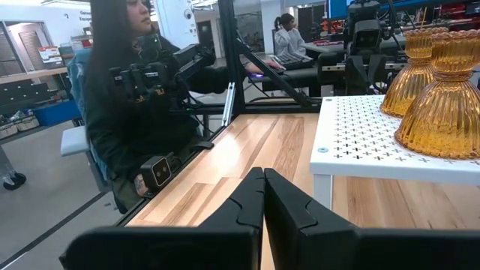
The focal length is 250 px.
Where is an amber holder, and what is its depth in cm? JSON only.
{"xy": [437, 132], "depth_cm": 19.3}
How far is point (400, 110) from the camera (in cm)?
27.9
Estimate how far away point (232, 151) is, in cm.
56.9
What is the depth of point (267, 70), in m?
0.736
